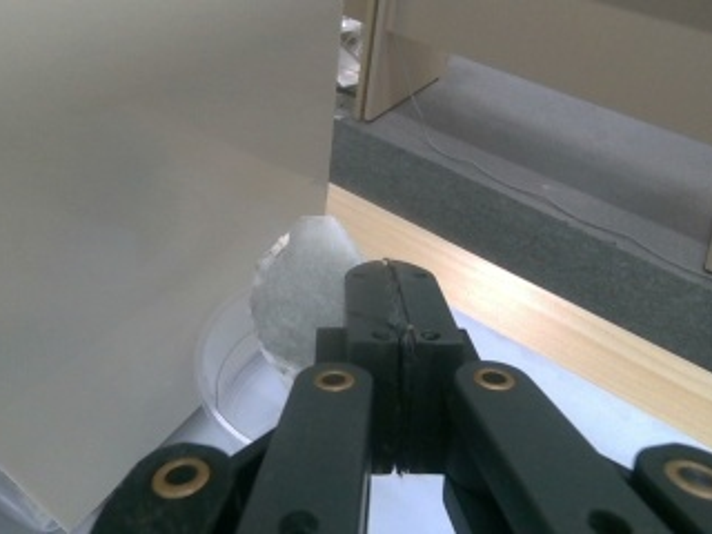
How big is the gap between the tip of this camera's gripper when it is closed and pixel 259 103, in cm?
7.8

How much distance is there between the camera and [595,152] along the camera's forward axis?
179.7 cm

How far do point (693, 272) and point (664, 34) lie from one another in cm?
65.0

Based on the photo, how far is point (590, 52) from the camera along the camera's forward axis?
1.261 metres

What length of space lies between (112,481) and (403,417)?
5.91 inches

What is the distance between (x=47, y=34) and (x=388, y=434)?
0.096 meters

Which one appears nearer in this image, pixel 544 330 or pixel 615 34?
pixel 544 330

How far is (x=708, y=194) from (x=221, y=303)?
1.967 m

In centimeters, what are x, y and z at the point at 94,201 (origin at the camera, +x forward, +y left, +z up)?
(11.4, 6.3, 1.6)

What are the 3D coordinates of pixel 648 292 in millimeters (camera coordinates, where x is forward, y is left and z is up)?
(1314, -782, -68)

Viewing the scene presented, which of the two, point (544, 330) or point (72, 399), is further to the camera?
point (544, 330)

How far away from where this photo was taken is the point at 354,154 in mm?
1630

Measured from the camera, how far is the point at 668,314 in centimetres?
126.7

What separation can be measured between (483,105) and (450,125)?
0.245m

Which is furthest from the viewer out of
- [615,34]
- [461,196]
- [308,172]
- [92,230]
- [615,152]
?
[615,152]

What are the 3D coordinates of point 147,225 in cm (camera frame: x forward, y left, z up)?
(13.4, 5.8, 1.2)

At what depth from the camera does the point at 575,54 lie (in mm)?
1282

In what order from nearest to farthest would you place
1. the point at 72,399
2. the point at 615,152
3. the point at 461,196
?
1. the point at 72,399
2. the point at 461,196
3. the point at 615,152

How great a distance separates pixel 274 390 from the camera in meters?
0.247

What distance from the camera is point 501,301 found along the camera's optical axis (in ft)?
1.110

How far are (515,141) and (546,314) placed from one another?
5.276 ft

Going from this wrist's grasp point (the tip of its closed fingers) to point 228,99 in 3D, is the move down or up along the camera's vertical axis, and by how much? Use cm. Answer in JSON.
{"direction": "up", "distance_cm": 5.5}

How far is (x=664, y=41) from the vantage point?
116.7 cm

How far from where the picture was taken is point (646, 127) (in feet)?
6.507

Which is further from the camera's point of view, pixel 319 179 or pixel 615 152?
pixel 615 152

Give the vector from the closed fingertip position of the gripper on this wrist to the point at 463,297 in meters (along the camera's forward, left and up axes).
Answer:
(0.223, -0.069, -0.014)

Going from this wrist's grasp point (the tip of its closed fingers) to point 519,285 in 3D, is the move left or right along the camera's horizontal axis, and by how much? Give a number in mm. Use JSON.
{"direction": "right", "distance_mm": 112}
